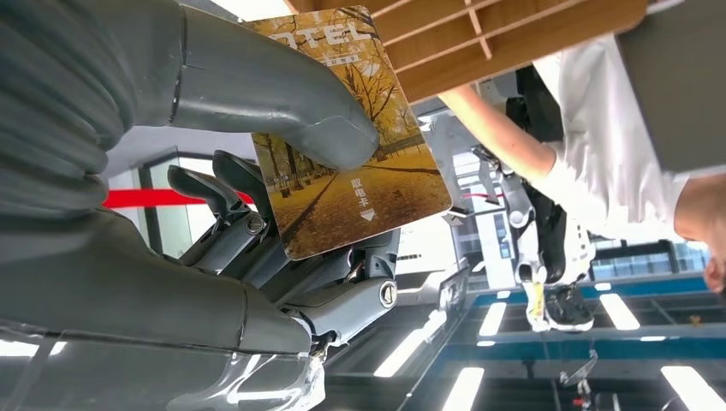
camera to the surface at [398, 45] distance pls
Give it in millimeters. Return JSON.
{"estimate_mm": 287}

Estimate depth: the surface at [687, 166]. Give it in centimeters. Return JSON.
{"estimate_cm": 21.7}

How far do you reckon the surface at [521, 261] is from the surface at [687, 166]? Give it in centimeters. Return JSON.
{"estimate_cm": 174.5}

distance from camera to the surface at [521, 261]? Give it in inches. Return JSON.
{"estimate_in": 72.0}

